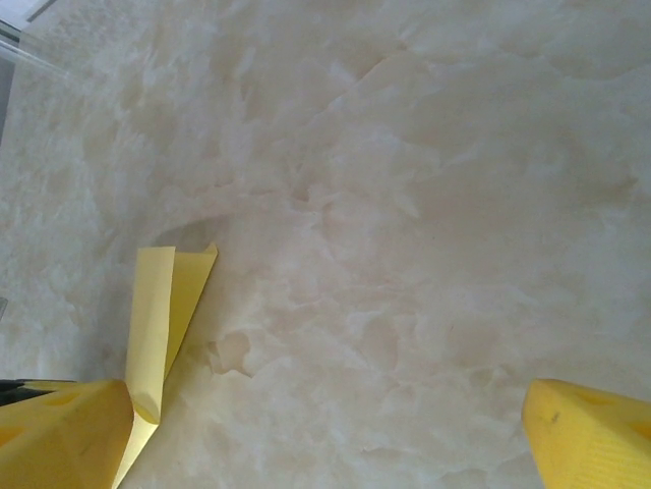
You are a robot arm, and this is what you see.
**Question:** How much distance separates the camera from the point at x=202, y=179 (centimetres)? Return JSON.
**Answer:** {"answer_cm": 29.7}

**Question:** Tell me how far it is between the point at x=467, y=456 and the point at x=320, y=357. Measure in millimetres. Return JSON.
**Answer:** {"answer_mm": 84}

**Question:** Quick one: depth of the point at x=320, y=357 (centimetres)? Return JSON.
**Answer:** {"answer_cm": 21.5}

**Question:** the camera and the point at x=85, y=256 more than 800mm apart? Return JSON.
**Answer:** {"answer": false}

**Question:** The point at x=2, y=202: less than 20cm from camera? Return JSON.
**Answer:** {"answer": false}

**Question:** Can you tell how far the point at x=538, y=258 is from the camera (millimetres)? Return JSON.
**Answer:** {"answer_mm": 164}

